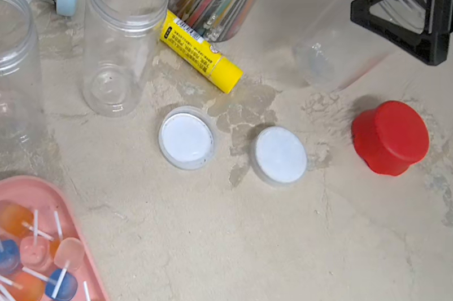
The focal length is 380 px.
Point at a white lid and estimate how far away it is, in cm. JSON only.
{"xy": [278, 149], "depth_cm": 35.6}
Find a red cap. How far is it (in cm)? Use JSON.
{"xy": [391, 140], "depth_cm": 37.5}
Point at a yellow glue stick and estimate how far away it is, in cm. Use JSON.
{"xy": [181, 36], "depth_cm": 35.4}
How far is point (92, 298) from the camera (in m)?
0.282
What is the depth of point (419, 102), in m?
0.440
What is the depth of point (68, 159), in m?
0.314
